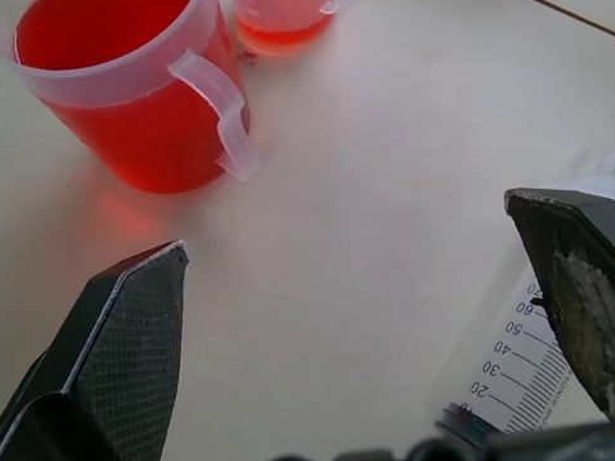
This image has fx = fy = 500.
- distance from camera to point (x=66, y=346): 7 centimetres.
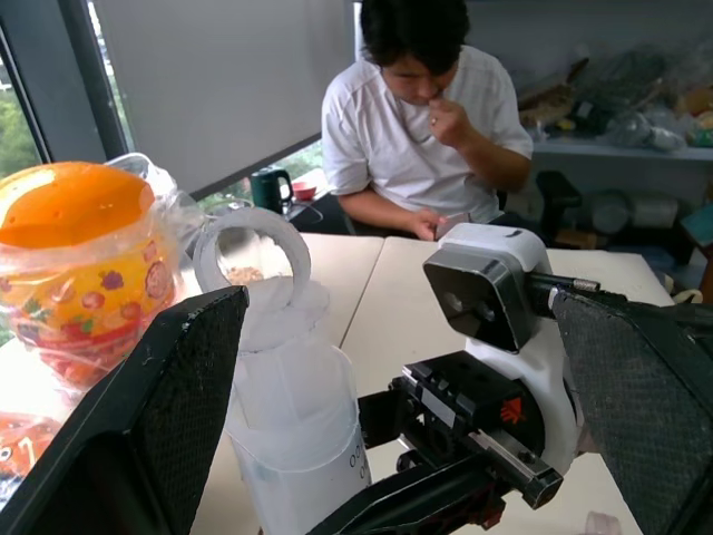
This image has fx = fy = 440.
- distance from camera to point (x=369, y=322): 52 centimetres.
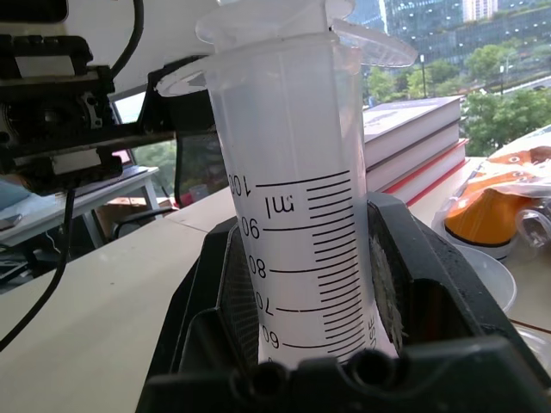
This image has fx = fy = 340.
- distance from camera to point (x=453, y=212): 30 centimetres.
